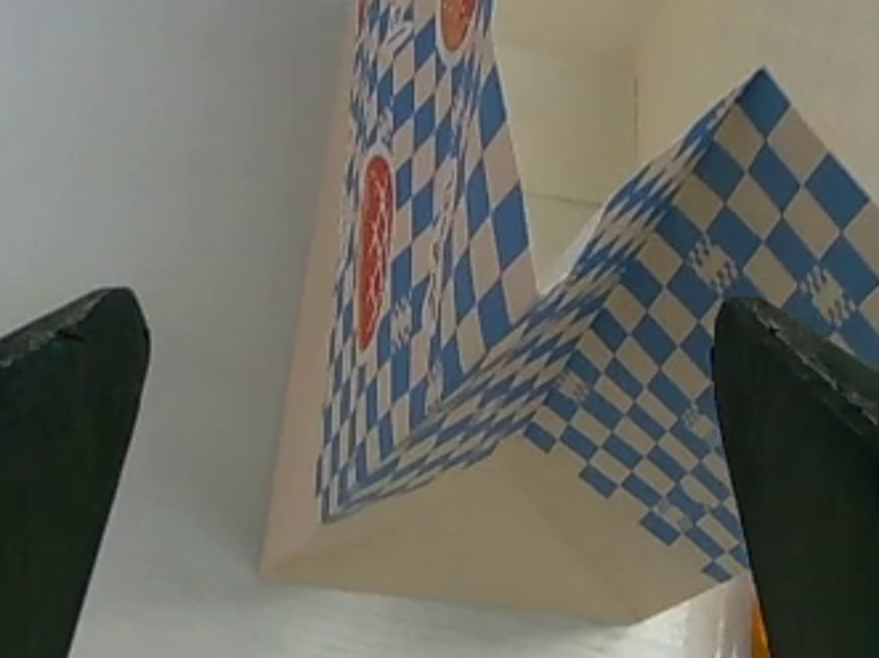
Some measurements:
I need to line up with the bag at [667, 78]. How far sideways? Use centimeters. Right 10.1 cm
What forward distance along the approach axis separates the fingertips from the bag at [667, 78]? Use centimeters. 27.6 cm
